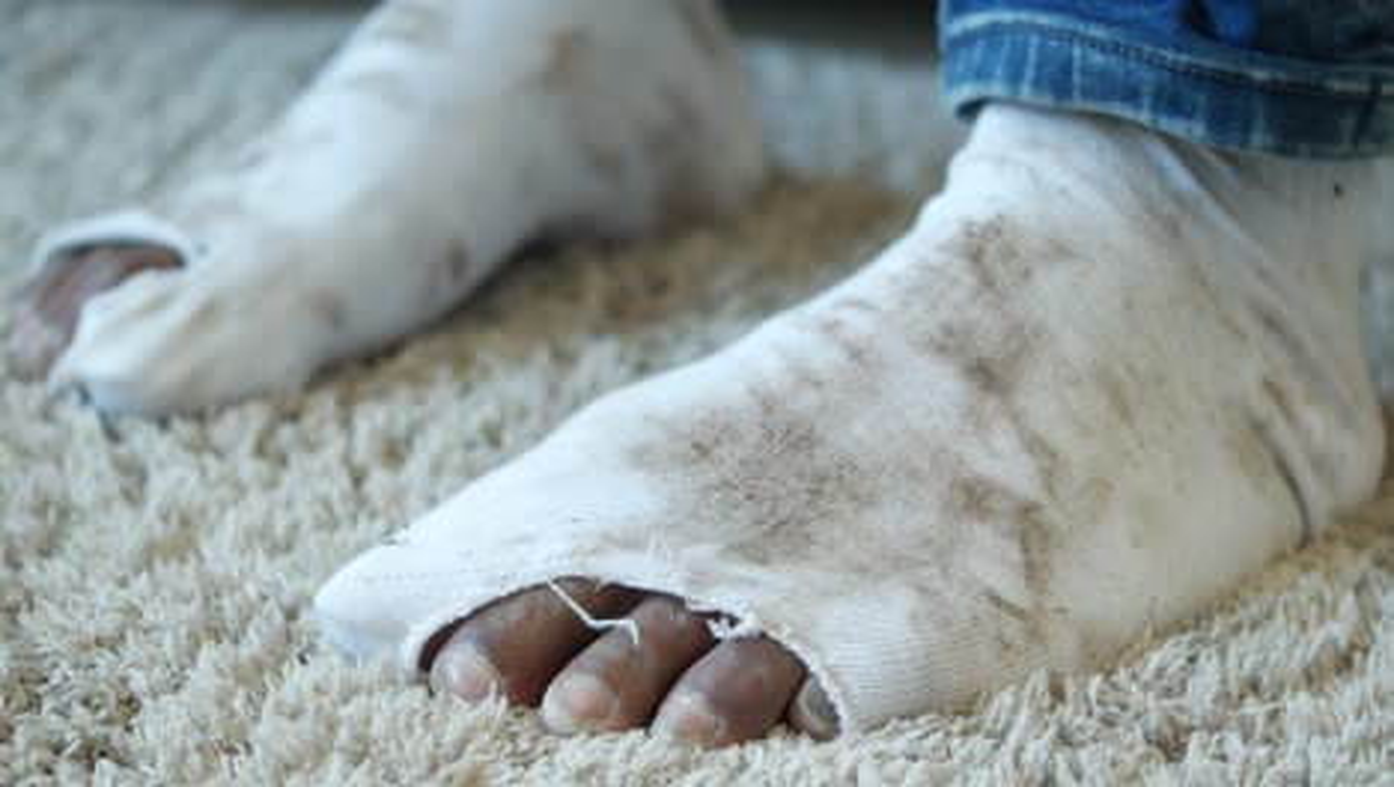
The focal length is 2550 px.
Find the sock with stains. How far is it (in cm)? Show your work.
Location: (963, 427)
Endpoints: (338, 642), (1356, 293)
Apparent span = √((1356 − 338)² + (642 − 293)²) = 1076 px
Physical span ≈ 21.0 cm
Distance from the camera = focal length × physical span ÷ apparent span = 2550 × 21.0 ÷ 1076 = 49.8 cm
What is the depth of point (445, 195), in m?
0.642
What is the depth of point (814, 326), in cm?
51.2
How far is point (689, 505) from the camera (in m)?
0.475
